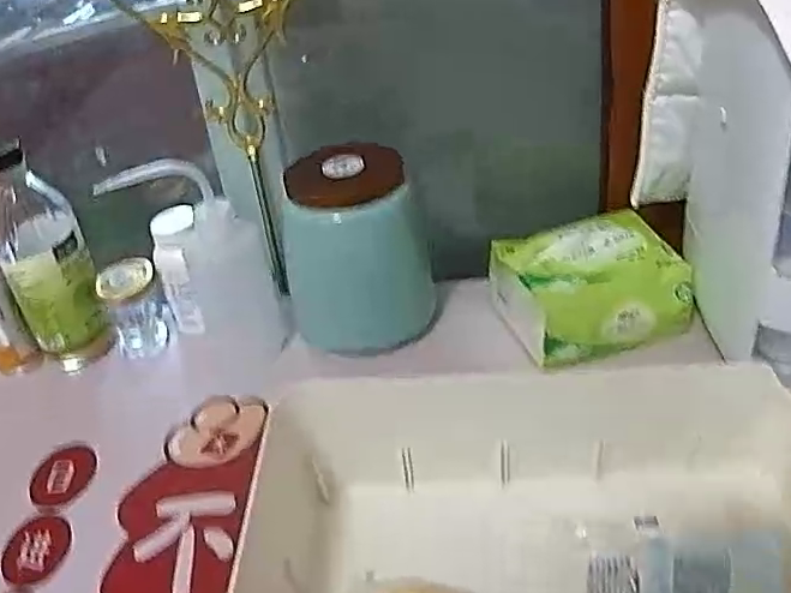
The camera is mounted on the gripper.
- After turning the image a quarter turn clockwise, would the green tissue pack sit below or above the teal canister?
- below
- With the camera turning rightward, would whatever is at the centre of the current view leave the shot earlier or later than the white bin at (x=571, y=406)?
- earlier
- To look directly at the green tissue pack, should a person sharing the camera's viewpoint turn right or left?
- right
